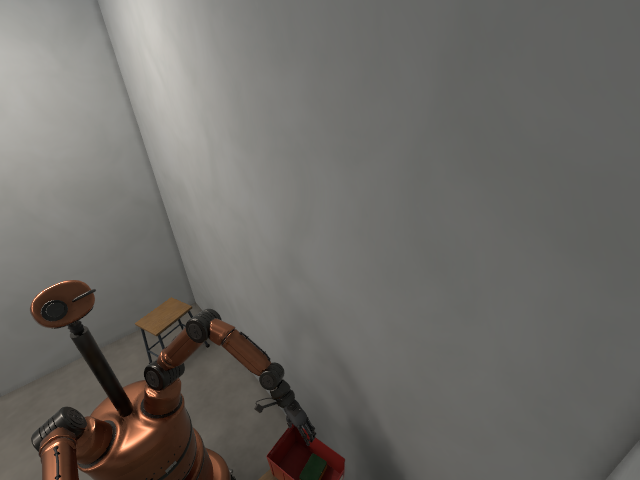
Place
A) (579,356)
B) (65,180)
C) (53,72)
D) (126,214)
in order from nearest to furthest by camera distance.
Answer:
(579,356)
(53,72)
(65,180)
(126,214)

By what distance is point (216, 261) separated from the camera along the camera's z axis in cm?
205.7

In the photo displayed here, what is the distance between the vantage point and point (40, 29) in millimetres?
1832

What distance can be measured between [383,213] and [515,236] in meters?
0.29

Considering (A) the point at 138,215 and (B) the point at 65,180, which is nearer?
(B) the point at 65,180

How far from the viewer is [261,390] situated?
7.566 feet

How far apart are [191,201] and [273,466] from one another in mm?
1488

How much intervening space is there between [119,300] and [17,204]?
1.00 meters

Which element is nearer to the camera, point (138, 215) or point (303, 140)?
point (303, 140)

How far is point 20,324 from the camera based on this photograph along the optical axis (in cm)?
228.4

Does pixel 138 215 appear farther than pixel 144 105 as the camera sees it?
Yes

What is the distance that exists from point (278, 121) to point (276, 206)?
0.31m

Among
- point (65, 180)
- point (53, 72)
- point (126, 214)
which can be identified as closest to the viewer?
point (53, 72)

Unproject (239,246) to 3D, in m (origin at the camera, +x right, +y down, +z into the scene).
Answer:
(-0.408, 0.033, 1.629)

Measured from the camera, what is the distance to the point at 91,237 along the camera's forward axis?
237.6 cm

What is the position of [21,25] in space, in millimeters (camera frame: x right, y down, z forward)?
(-1654, -1188, 1780)

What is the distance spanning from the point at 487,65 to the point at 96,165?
252.8 cm

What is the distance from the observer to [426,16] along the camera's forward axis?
534 mm

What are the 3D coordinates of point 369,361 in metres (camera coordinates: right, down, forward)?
(0.166, 0.407, 1.076)

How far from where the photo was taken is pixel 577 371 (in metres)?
0.56

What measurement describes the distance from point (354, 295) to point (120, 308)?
2505mm

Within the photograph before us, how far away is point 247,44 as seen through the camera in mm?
944

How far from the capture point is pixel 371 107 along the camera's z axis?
68.7cm
